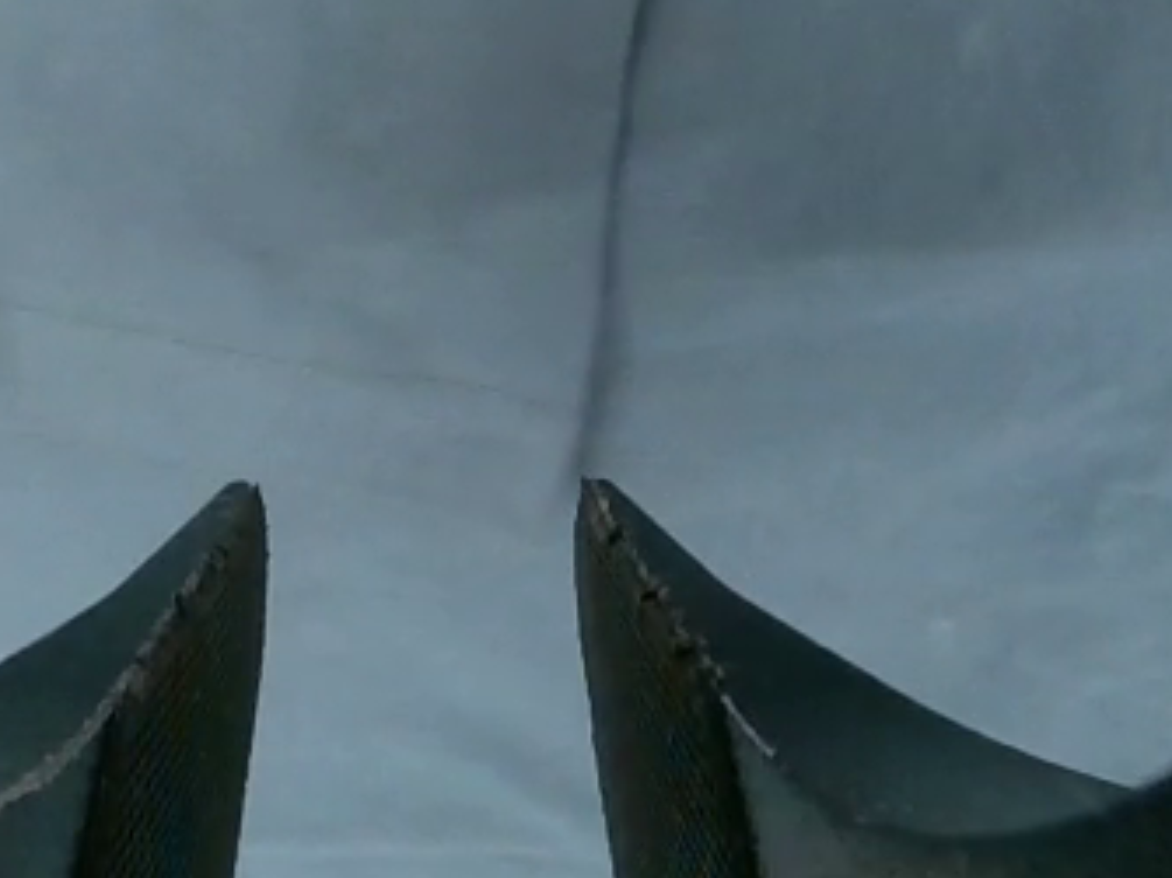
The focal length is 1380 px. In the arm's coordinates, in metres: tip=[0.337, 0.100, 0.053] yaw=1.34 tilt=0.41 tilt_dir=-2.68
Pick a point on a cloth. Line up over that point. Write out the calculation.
Cloth: at (15, 1)
Where the gripper would land: (505, 306)
Offset right in the image ≈ -0.062 m
Offset up in the image ≈ 0.037 m
Image right, in the arm's axes = (cos(yaw), sin(yaw)) = (cos(1.34), sin(1.34)) = (0.229, 0.973)
Image up, in the arm's axes = (-sin(yaw), cos(yaw)) = (-0.973, 0.229)
Move = offset right × image right + offset up × image up = -0.062 × (0.229, 0.973) + 0.037 × (-0.973, 0.229) = (-0.050, -0.052) m
Target = tip + move = (0.337, 0.100) + (-0.050, -0.052) = (0.287, 0.048) m
Length of the move = √((-0.050)² + (-0.052)²) = 0.072 m
Lined up to begin with (within 0.02 m)? 0.072 ≥ 0.02, so no
